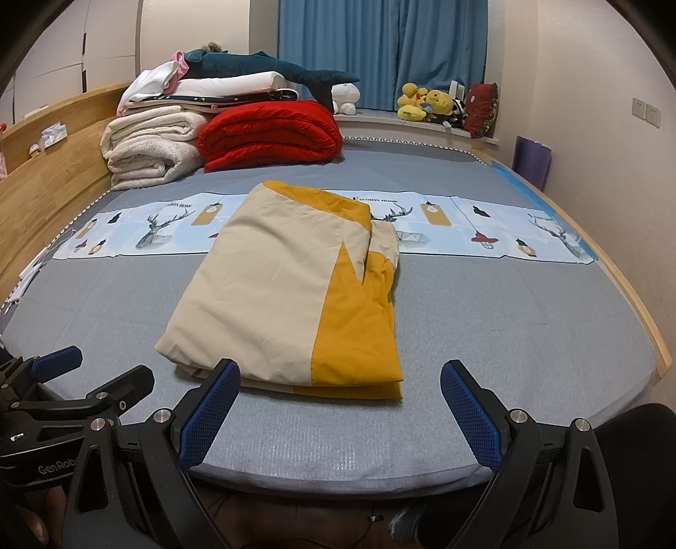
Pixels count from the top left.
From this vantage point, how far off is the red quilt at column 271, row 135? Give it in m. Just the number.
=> 0.836
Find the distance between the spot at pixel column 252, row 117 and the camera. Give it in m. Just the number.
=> 0.760
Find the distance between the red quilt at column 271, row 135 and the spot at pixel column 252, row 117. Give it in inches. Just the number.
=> 4.2
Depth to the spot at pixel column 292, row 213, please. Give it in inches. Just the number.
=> 17.0
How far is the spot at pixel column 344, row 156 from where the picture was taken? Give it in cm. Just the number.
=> 101.3
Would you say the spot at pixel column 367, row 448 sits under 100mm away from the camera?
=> nope
